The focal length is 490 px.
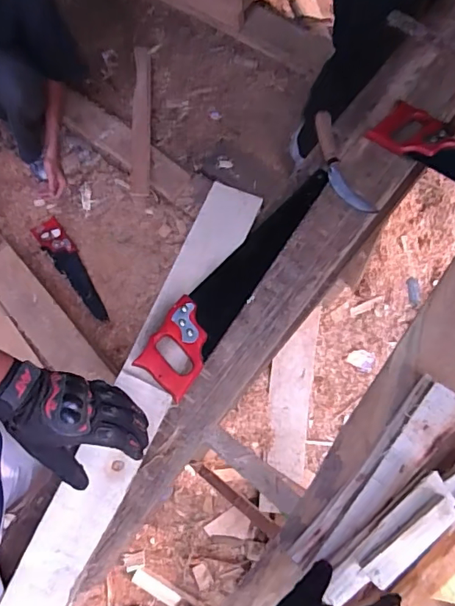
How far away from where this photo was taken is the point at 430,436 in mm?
661

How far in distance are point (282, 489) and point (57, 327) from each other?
2.794 feet

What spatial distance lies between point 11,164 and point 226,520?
49.80 inches

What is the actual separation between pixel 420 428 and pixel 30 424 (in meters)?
0.51

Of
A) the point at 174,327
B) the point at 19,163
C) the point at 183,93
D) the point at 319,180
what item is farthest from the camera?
the point at 183,93

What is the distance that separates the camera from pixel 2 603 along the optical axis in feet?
1.95

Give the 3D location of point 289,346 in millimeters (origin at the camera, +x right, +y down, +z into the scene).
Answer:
(176, 133, 1400)

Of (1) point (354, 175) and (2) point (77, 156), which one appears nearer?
(1) point (354, 175)

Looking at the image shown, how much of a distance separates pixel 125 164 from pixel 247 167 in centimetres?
38.0

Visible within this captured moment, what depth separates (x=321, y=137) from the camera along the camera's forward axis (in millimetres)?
874

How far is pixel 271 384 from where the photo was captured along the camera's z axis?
1413 millimetres

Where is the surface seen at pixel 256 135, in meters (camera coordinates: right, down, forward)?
(0.090, -0.523, 1.652)

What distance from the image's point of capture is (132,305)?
1463 millimetres

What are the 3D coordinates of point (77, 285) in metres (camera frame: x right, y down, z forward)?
(-0.455, -0.045, 1.487)

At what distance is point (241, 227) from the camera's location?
80.6 cm

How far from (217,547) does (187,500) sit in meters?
0.15

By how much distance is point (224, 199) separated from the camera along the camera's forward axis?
824mm

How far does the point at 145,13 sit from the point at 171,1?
9.5 centimetres

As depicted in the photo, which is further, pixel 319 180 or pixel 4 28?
pixel 4 28

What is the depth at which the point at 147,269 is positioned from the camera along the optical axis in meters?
1.50

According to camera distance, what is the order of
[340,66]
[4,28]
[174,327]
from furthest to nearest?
[4,28]
[340,66]
[174,327]

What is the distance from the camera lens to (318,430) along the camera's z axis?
1.50 meters

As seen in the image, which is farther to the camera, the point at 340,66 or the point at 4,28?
the point at 4,28
